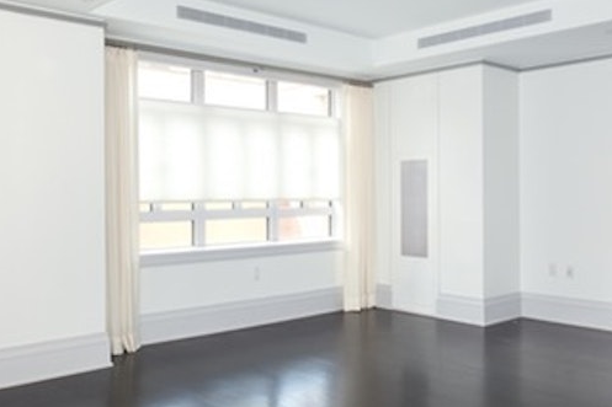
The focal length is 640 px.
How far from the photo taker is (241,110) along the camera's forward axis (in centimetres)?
639

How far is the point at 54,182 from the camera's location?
15.6 ft

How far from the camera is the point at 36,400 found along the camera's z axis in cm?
426

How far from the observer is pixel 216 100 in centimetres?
623

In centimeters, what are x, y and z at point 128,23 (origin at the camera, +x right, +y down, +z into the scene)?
(-136, -139, 493)

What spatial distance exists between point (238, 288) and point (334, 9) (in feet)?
9.23

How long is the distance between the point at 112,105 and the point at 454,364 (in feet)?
11.5

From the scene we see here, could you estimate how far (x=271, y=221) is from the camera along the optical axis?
6732 millimetres

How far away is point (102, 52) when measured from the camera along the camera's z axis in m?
4.97

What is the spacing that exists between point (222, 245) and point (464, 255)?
8.08 ft

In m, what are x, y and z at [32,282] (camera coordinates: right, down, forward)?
(-1.97, 0.57, 4.66)

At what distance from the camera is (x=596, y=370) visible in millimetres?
4781

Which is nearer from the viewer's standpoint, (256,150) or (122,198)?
(122,198)

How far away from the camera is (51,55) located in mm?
4713

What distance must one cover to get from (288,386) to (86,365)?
159cm

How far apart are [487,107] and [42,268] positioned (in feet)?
14.2

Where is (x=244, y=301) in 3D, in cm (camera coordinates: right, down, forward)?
(-61, 98, 638)

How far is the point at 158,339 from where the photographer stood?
18.9ft

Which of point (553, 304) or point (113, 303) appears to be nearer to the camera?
point (113, 303)

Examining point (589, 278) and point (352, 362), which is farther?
point (589, 278)

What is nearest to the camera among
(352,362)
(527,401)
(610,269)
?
(527,401)

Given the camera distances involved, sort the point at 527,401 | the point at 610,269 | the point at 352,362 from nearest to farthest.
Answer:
the point at 527,401 → the point at 352,362 → the point at 610,269

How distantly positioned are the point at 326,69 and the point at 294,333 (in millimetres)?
2709
